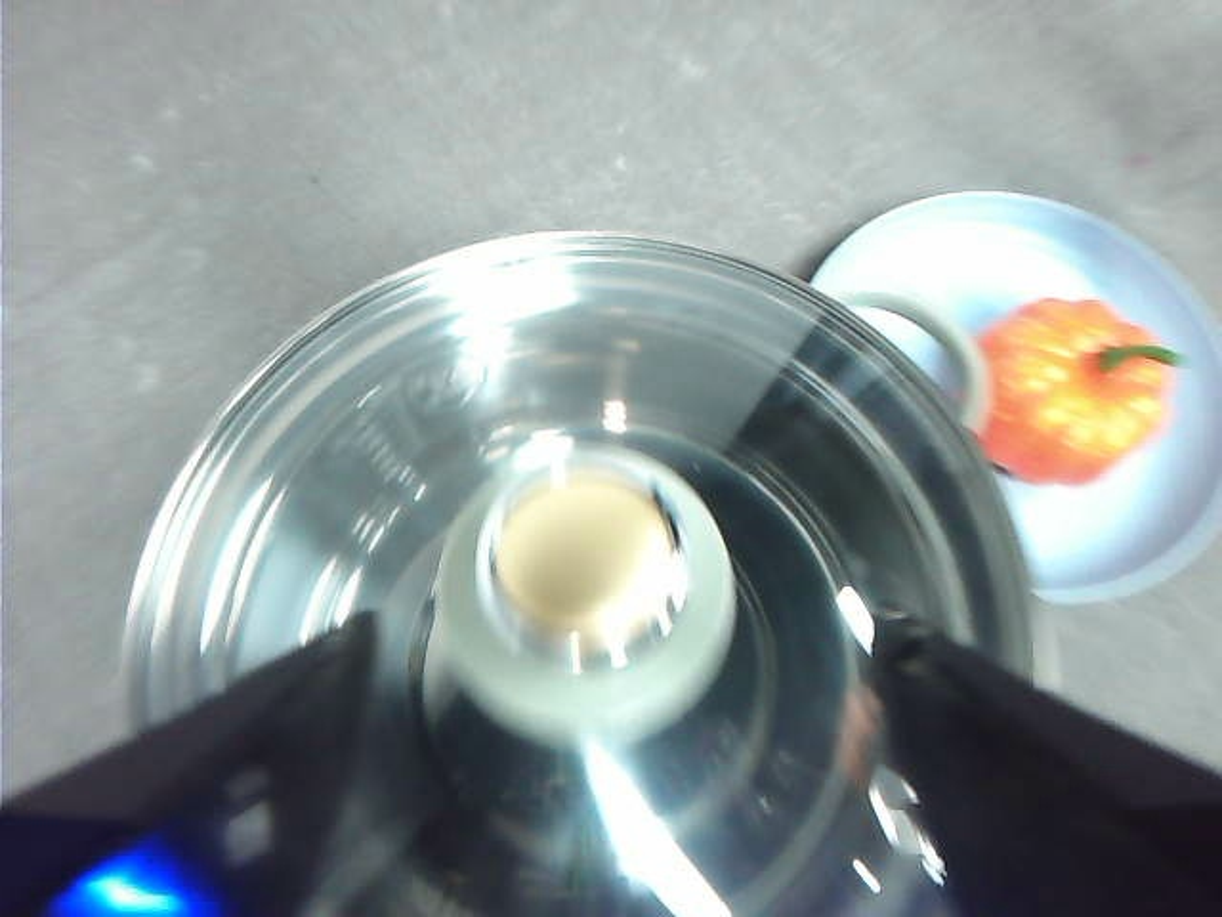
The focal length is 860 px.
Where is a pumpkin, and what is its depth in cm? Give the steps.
Location: (1075, 390)
Edges: (1076, 300), (1076, 482)
Size in pixels = 482 - 300 = 182 px
Physical size ~ 7.8 cm
Depth = focal length * physical size / size in pixels = 860 * 7.8 / 182 = 36.9 cm
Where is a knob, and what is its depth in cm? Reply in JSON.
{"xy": [579, 598], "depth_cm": 18.1}
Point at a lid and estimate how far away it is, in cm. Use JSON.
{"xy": [346, 497], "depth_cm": 29.1}
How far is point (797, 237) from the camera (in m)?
0.446
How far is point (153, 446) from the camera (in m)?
0.397
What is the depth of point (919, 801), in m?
0.123
